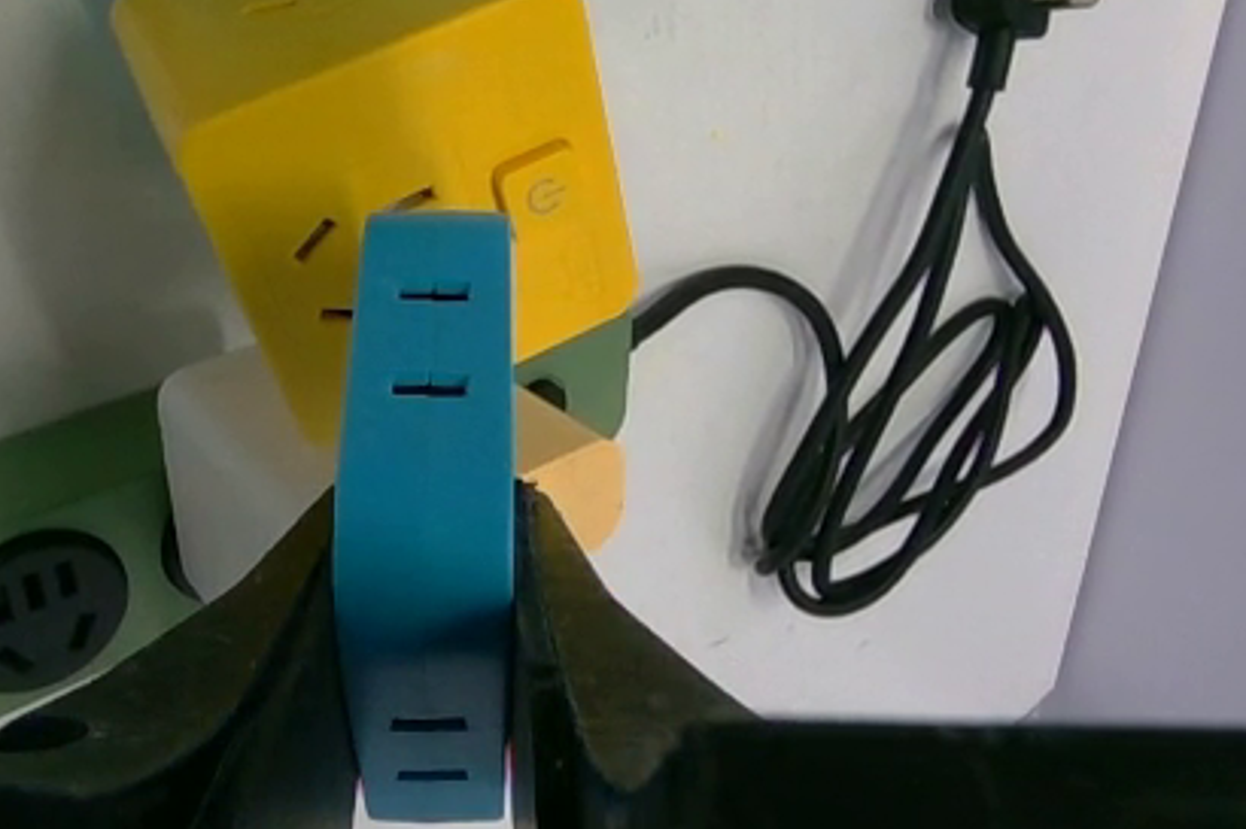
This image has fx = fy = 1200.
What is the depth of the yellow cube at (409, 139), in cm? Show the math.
Real span ≈ 5.6 cm
Opposite edges: (208, 223), (593, 63)
Span in the image = √((593 - 208)² + (223 - 63)²) = 417 px
Distance = focal length × real span / span in the image = 1200 × 5.6 / 417 = 16.1 cm
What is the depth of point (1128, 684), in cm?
71.1
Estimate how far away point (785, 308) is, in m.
0.392
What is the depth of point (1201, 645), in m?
0.652
